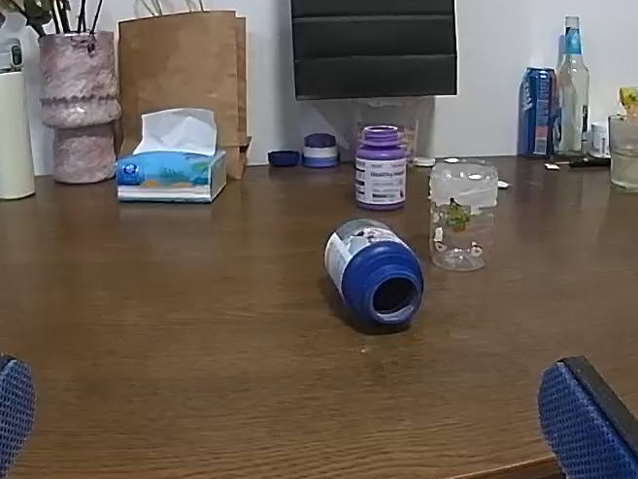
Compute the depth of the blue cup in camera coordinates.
0.412m
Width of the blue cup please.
0.067m
